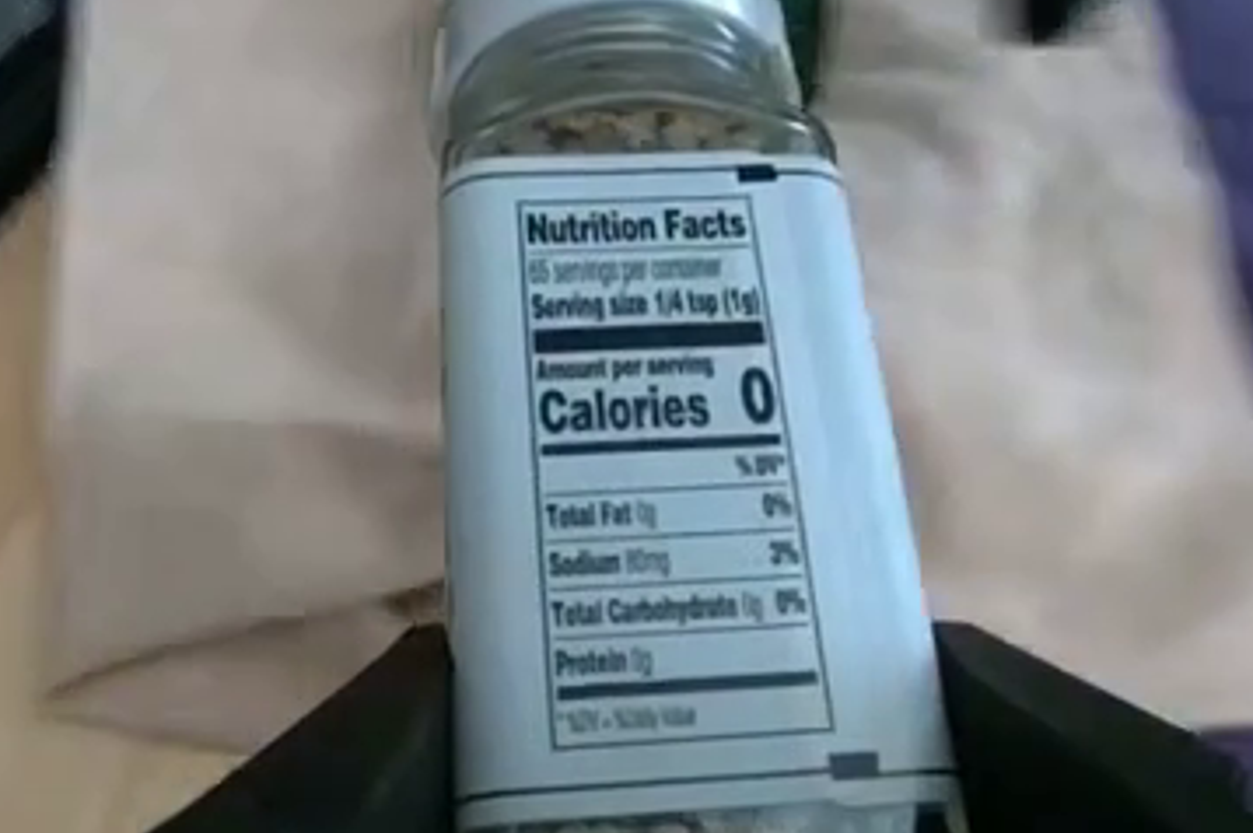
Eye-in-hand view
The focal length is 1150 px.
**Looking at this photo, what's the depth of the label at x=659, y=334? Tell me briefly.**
In this image, the depth of the label at x=659, y=334 is roughly 10.2 cm.

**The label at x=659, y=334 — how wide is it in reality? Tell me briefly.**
The breadth of the label at x=659, y=334 is about 3.9 cm.

